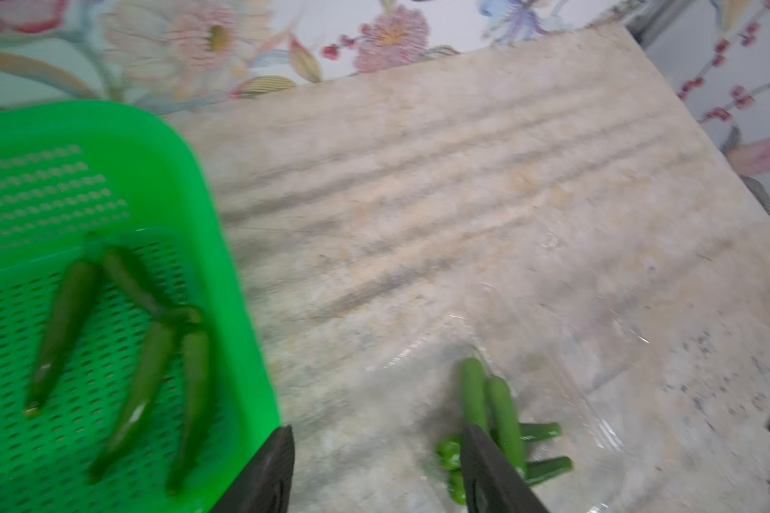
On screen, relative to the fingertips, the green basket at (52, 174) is higher.
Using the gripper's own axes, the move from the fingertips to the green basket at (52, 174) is 21.3cm left, 4.8cm up and 14.4cm forward.
